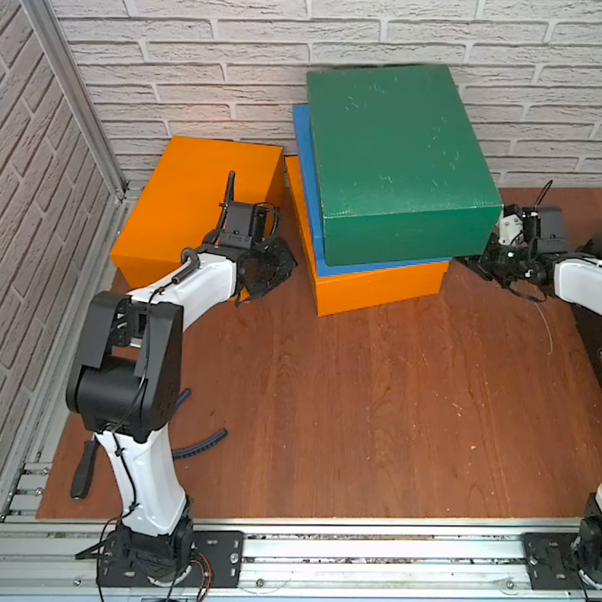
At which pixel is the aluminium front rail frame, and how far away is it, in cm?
(358, 579), 74.9 cm
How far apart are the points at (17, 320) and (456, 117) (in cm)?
81.0
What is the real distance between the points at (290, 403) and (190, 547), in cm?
26.8
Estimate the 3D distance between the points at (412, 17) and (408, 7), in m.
0.022
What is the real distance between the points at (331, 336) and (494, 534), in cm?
41.3
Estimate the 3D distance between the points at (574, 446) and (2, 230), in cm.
99.3
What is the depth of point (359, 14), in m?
0.953
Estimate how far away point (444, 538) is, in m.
0.793
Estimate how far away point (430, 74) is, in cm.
91.2
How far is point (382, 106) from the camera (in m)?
0.859
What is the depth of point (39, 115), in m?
0.952
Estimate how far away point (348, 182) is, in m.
0.742
